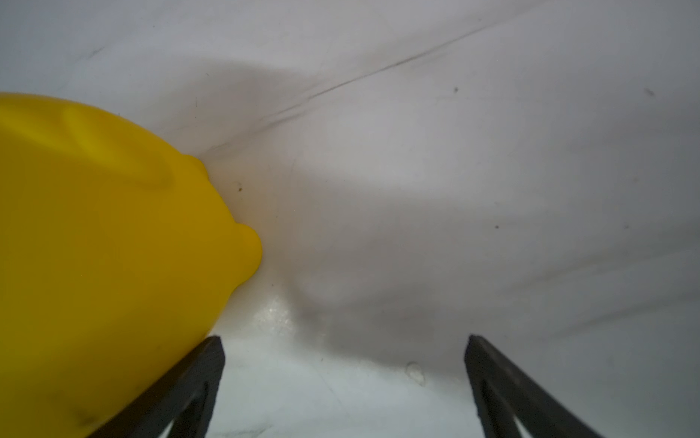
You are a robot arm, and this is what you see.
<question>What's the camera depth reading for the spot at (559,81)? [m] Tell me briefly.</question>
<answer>From where the picture was taken, the spot at (559,81) is about 0.108 m away.</answer>
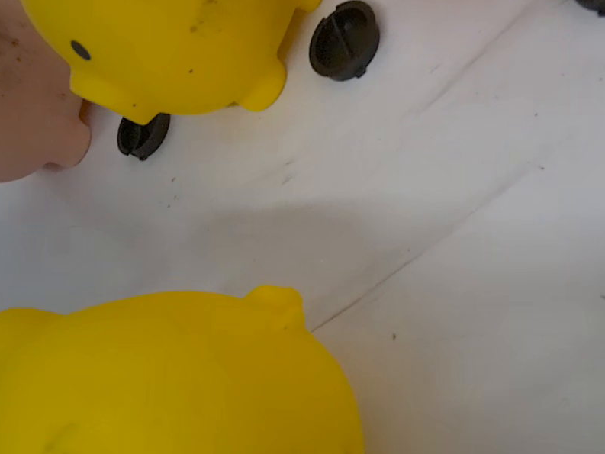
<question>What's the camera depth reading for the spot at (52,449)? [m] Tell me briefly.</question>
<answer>From where the picture was taken, the spot at (52,449) is about 0.121 m away.</answer>
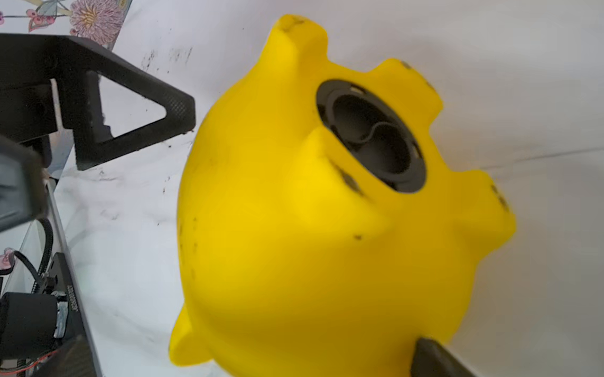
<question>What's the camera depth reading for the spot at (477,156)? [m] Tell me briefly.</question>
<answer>From where the picture was taken, the spot at (477,156) is about 0.161 m away.</answer>
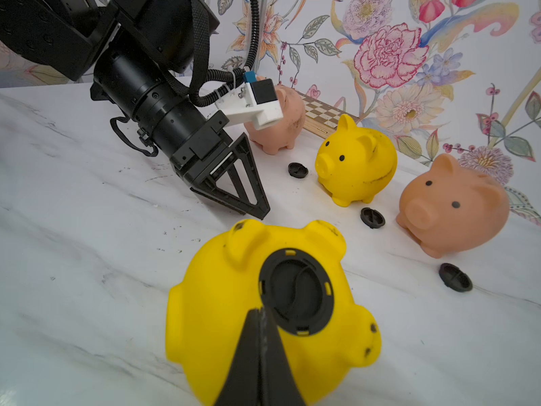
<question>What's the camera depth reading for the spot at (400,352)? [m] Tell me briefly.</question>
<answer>From where the picture was taken, the spot at (400,352) is about 0.227 m away.</answer>
